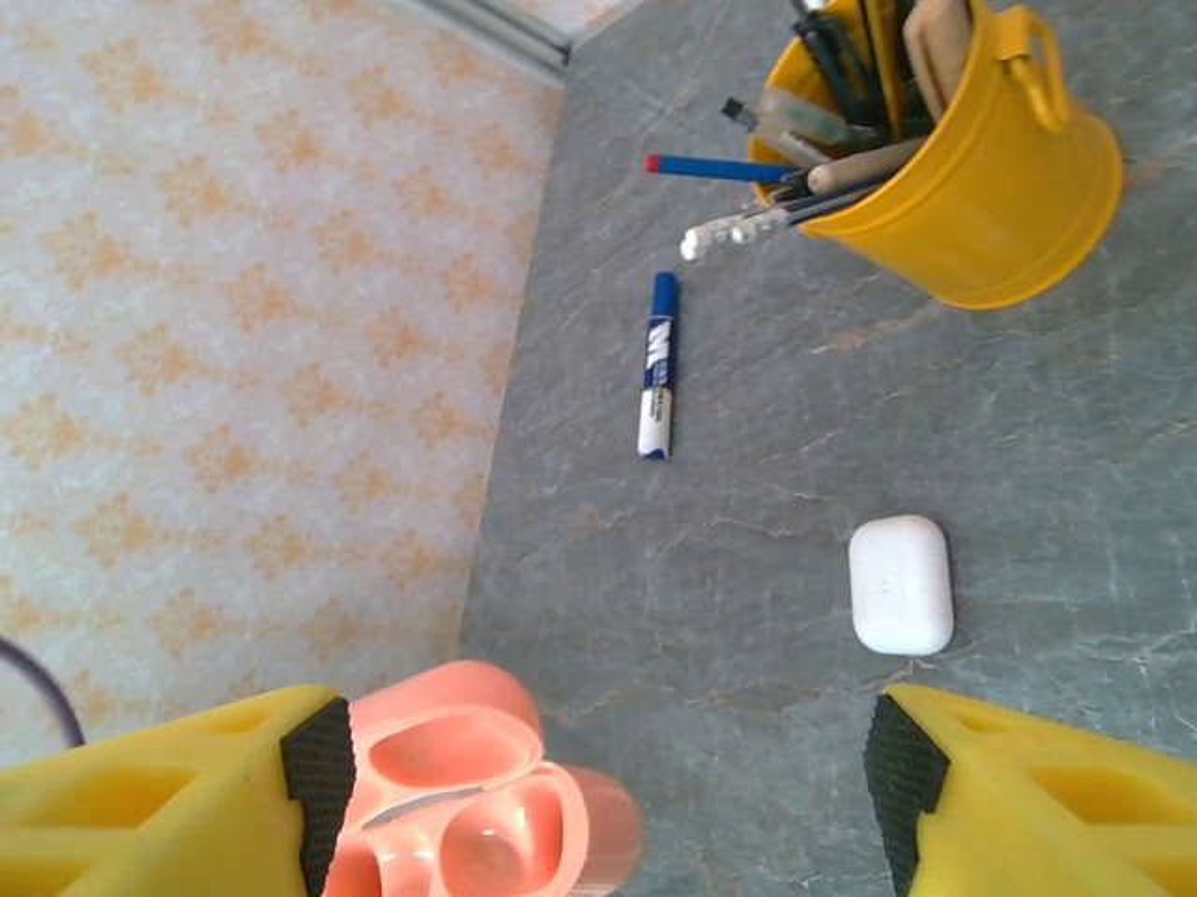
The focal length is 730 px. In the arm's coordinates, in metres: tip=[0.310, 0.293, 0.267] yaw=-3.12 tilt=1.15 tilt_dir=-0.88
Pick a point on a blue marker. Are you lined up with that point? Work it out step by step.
Blue marker: pixel (653, 367)
Where the gripper would land, going straight down: right of the picture
Gap right in the picture ≈ -0.256 m
Gap up in the picture ≈ 0.212 m
Picture right, in the arm's axes = (cos(yaw), sin(yaw)) = (cos(-3.12), sin(-3.12)) = (-1.000, -0.022)
Picture up, in the arm's axes = (-sin(yaw), cos(yaw)) = (0.022, -1.000)
Move = gap right × picture right + gap up × picture up = -0.256 × (-1.000, -0.022) + 0.212 × (0.022, -1.000) = (0.261, -0.206) m
Goal = tip + move = (0.310, 0.293) + (0.261, -0.206) = (0.571, 0.087) m
Distance to move = √(0.261² + (-0.206)²) = 0.333 m
Lined up (within 0.02 m)? 0.333 ≥ 0.02, so no
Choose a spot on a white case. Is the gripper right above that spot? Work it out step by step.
White case: pixel (902, 583)
Where the gripper would land, going straight down: right of the picture
Gap right in the picture ≈ -0.100 m
Gap up in the picture ≈ 0.050 m
Picture right, in the arm's axes = (cos(yaw), sin(yaw)) = (cos(-3.12), sin(-3.12)) = (-1.000, -0.022)
Picture up, in the arm's axes = (-sin(yaw), cos(yaw)) = (0.022, -1.000)
Move = gap right × picture right + gap up × picture up = -0.100 × (-1.000, -0.022) + 0.050 × (0.022, -1.000) = (0.101, -0.048) m
Goal = tip + move = (0.310, 0.293) + (0.101, -0.048) = (0.411, 0.245) m
Distance to move = √(0.101² + (-0.048)²) = 0.112 m
Lined up (within 0.02 m)? 0.112 ≥ 0.02, so no
